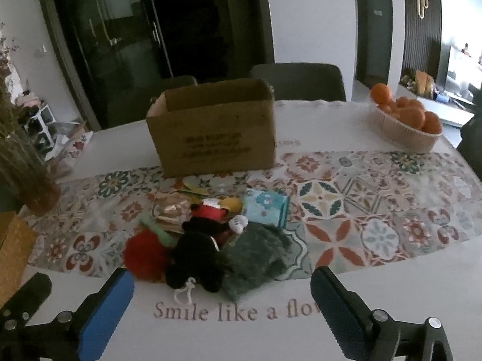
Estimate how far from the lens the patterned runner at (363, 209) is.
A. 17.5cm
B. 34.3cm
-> B.
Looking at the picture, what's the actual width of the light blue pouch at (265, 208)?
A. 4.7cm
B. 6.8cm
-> B.
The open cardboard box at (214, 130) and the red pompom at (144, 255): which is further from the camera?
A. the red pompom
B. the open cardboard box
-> B.
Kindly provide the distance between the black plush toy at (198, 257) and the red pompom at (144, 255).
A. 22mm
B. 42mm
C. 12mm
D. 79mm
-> D.
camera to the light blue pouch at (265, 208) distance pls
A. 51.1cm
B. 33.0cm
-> B.
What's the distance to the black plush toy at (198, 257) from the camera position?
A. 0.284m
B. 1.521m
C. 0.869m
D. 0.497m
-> A.
